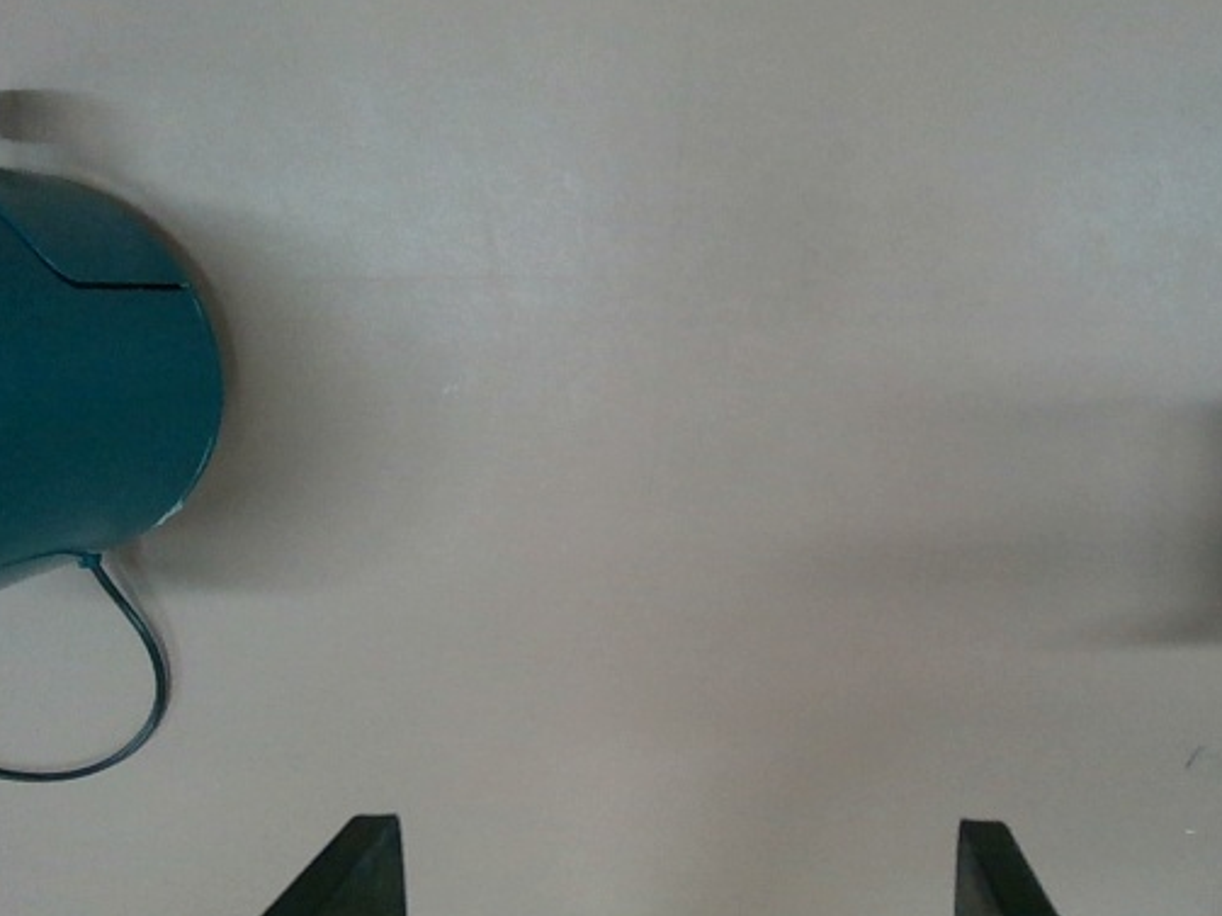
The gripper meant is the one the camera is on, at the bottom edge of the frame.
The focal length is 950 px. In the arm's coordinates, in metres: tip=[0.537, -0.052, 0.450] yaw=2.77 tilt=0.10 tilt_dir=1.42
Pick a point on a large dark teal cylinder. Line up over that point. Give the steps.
Large dark teal cylinder: at (66, 394)
Spot straight below the gripper: (708, 494)
Error right in the picture: about -0.299 m
Error up in the picture: about 0.078 m
Picture right, in the arm's axes = (cos(yaw), sin(yaw)) = (cos(2.77), sin(2.77)) = (-0.932, 0.363)
Picture up, in the arm's axes = (-sin(yaw), cos(yaw)) = (-0.363, -0.932)
Move = error right * picture right + error up * picture up = -0.299 * (-0.932, 0.363) + 0.078 * (-0.363, -0.932) = (0.250, -0.181) m
New position = tip + move = (0.537, -0.052) + (0.250, -0.181) = (0.787, -0.233) m
Distance to move = sqrt(0.250^2 + (-0.181)^2) = 0.309 m
Lined up to begin with (within 0.02 m)? 0.309 >= 0.02, so no
